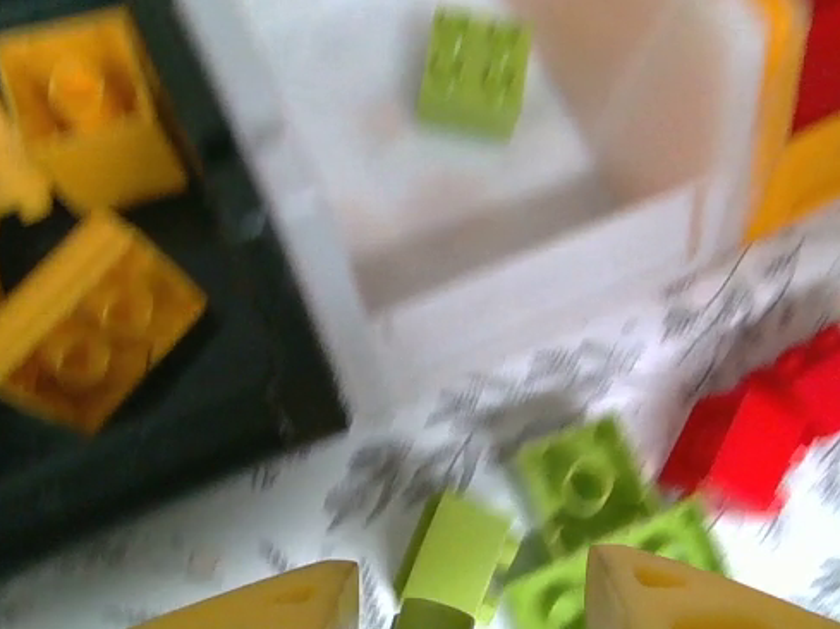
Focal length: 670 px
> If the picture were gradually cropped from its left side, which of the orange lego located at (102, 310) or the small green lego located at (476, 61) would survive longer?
the small green lego
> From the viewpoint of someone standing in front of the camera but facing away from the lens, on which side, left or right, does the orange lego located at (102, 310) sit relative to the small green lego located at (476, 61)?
left
